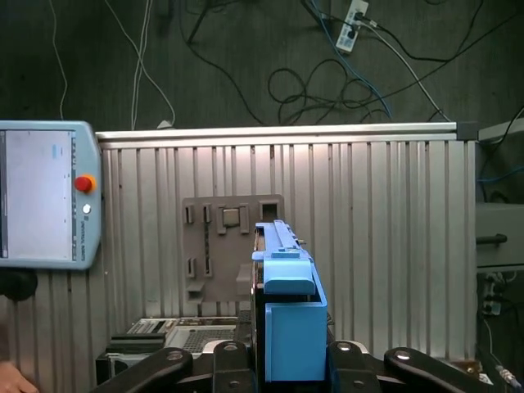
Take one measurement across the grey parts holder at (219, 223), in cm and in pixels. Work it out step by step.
Real size ≈ 21.8 cm
Edge pixels: (231, 196), (236, 301)
Size in pixels = √((236 - 231)² + (301 - 196)²) = 105 px
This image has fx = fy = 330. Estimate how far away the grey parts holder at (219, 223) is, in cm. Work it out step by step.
Depth = focal length × real size / size in pixels = 330 × 21.8 / 105 = 68.5 cm
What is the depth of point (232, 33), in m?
1.500
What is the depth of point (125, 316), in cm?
68.6
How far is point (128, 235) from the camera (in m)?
0.682
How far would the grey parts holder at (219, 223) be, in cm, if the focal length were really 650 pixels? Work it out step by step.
Depth = focal length × real size / size in pixels = 650 × 21.8 / 105 = 135.0 cm
